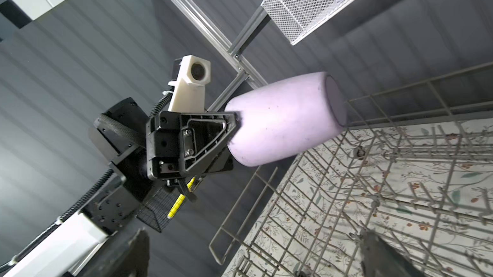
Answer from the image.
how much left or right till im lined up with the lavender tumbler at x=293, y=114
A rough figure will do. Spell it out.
Three centimetres right.
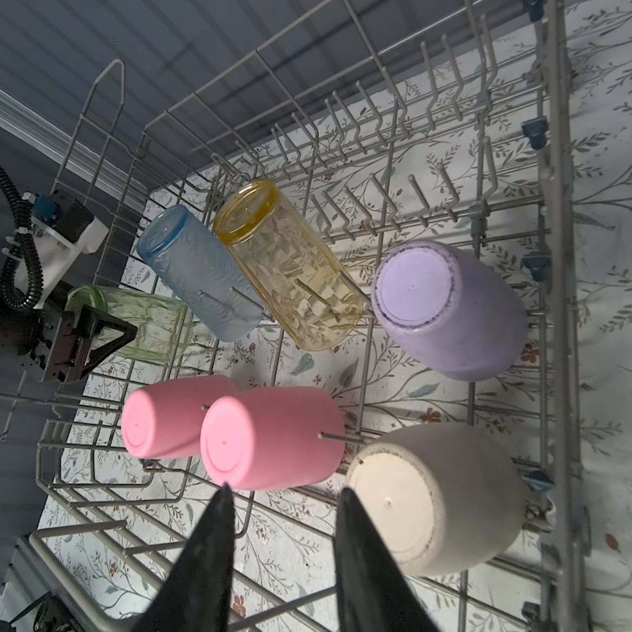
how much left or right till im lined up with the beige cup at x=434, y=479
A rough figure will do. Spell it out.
Seven centimetres right.
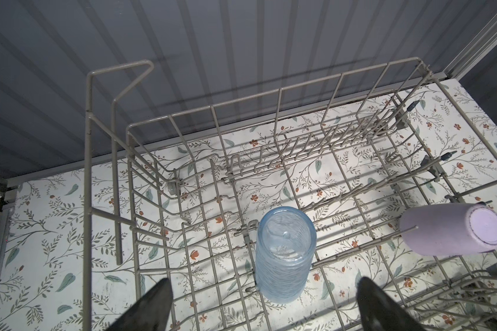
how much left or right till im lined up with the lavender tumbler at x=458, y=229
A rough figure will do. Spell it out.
Twenty-six centimetres right.
